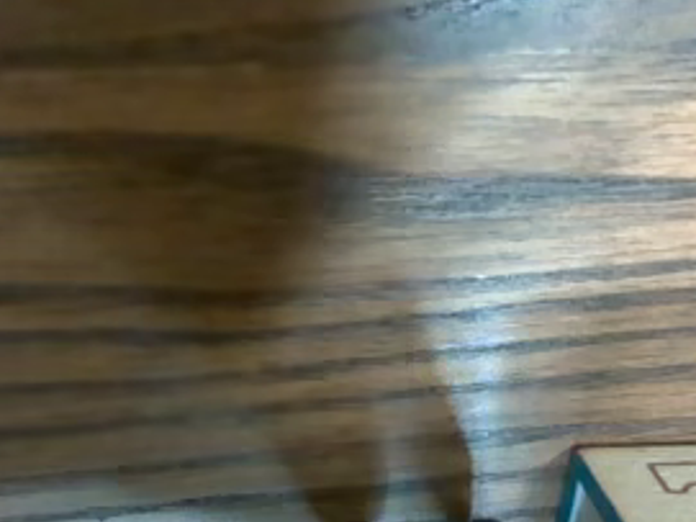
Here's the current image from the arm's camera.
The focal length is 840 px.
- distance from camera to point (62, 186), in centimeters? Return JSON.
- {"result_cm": 7.9}
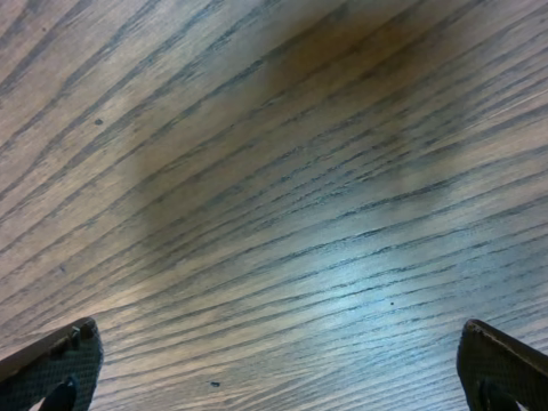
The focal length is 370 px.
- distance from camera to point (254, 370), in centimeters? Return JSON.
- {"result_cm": 16.1}
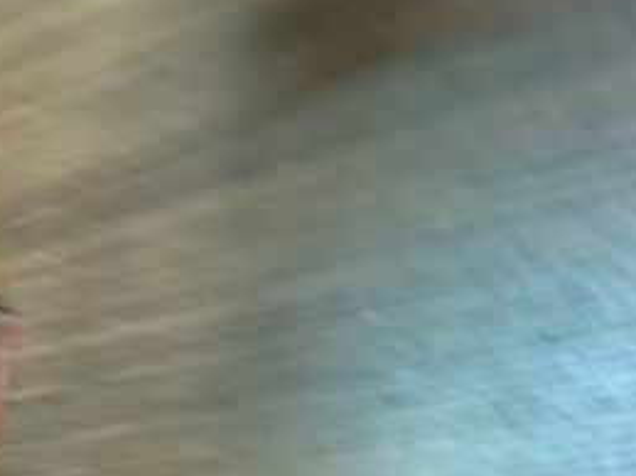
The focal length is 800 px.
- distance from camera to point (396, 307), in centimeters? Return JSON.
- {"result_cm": 14.9}
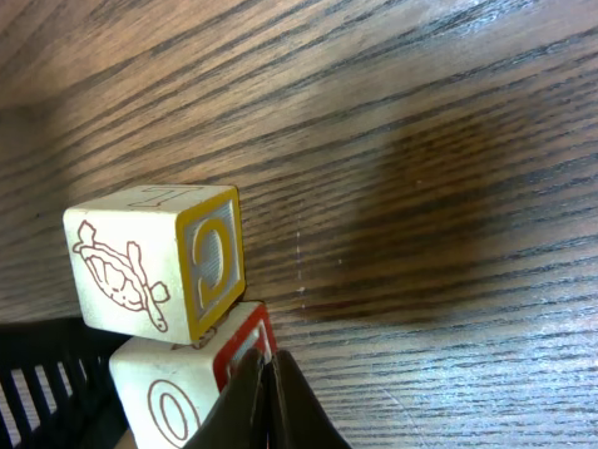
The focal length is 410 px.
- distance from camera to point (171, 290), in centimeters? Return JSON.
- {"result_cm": 8.3}
